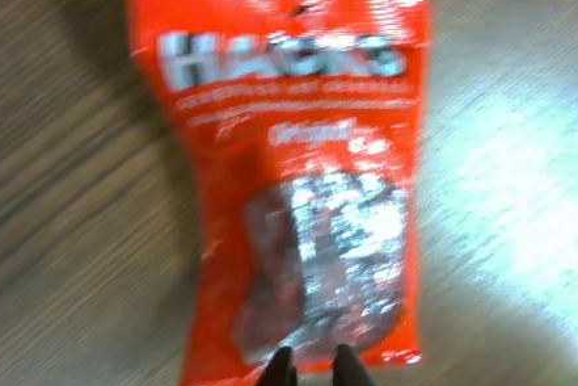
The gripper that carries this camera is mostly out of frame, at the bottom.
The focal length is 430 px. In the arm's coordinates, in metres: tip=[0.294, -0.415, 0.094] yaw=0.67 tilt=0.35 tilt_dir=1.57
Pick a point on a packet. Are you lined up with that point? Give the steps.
Packet: pixel (281, 63)
Where the gripper would land: (280, 283)
Offset right in the image ≈ 0.003 m
Offset up in the image ≈ 0.076 m
Image right, in the arm's axes = (cos(yaw), sin(yaw)) = (cos(0.67), sin(0.67)) = (0.784, 0.621)
Image up, in the arm's axes = (-sin(yaw), cos(yaw)) = (-0.621, 0.784)
Move = offset right × image right + offset up × image up = 0.003 × (0.784, 0.621) + 0.076 × (-0.621, 0.784) = (-0.045, 0.061) m
Target = tip + move = (0.294, -0.415) + (-0.045, 0.061) = (0.249, -0.354) m
Distance to move = √((-0.045)² + 0.061²) = 0.076 m
Lined up (within 0.02 m)? 0.076 ≥ 0.02, so no
